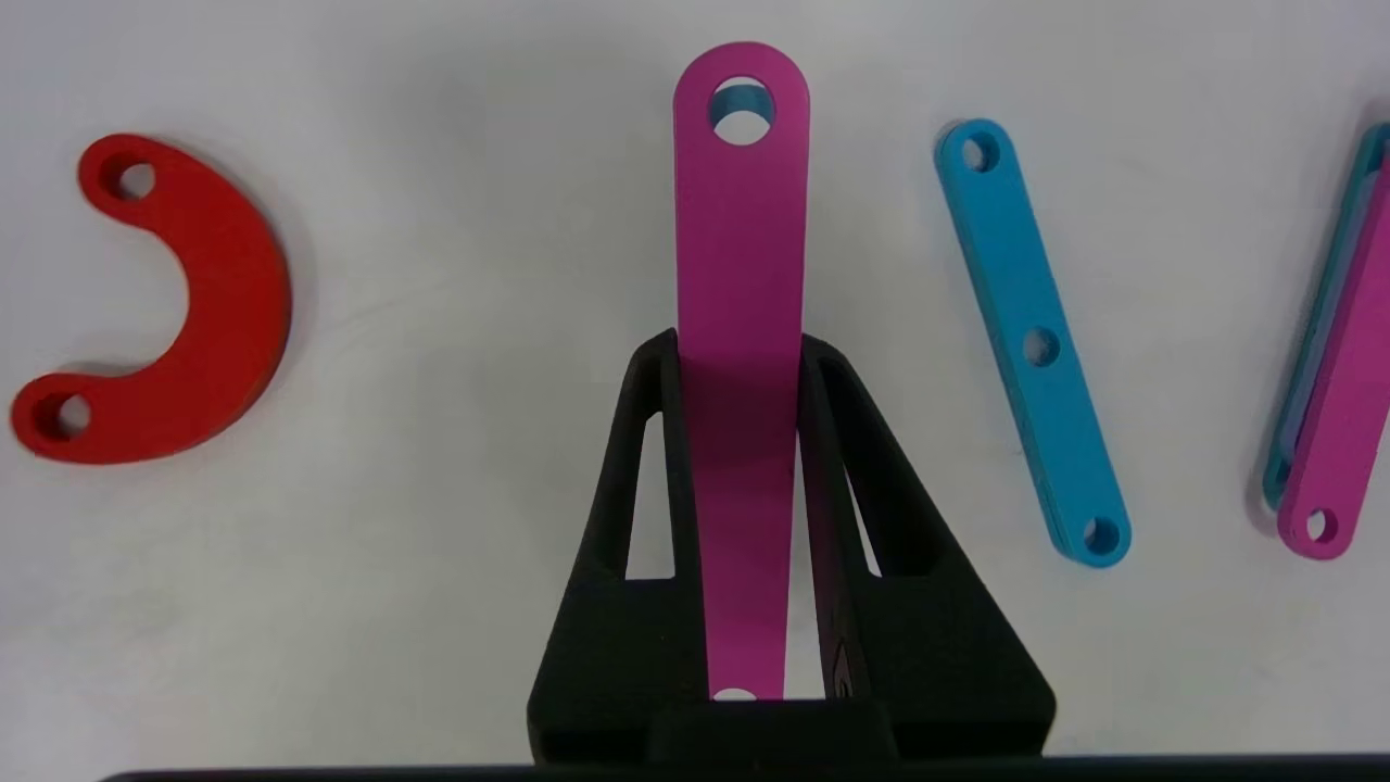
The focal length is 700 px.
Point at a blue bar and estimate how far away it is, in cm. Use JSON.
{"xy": [1032, 348], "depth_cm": 17.8}
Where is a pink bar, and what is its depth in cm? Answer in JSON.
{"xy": [742, 273], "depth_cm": 10.8}
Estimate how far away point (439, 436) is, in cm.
15.9
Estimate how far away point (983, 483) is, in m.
0.179
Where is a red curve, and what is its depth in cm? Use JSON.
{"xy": [237, 307], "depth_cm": 15.0}
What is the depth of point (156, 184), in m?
0.146
